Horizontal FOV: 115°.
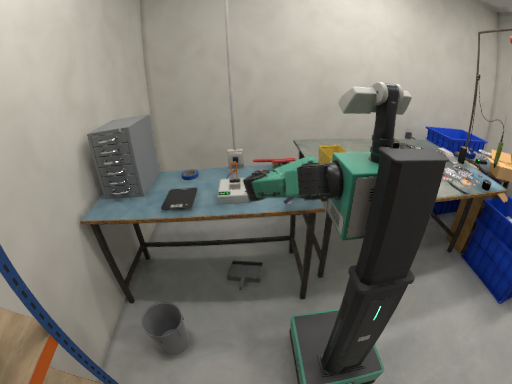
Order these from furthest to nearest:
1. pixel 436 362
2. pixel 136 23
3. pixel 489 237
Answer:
1. pixel 136 23
2. pixel 489 237
3. pixel 436 362

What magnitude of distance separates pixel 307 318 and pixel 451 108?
312.7 centimetres

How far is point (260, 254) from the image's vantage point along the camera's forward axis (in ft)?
6.677

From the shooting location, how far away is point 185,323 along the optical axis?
57.06 inches

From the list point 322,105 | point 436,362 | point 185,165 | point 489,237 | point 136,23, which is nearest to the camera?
point 436,362

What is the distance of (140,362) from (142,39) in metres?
2.697

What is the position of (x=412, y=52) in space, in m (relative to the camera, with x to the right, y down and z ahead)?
(1.757, -1.566, 2.174)

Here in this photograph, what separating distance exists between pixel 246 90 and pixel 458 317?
105.02 inches

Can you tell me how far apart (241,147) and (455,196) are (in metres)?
2.037

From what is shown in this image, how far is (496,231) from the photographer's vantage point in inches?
52.57

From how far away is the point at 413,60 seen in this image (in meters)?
2.219

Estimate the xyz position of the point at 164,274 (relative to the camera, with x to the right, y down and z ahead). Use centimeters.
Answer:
(-72.1, 65.0, 184.2)

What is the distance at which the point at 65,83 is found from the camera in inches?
40.34

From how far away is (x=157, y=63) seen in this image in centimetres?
216.0

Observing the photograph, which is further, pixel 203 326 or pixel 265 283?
pixel 265 283

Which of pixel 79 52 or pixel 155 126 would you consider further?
pixel 155 126

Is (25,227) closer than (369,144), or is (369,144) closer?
(25,227)

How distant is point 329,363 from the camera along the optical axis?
34.41 inches

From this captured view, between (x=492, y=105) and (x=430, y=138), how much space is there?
174.4 cm

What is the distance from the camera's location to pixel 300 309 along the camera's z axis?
1.531 m

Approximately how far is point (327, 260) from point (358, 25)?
2.297 m

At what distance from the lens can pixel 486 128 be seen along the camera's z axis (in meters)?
2.612

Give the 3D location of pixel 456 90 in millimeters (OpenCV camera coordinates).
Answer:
(2577, -1304, 2367)
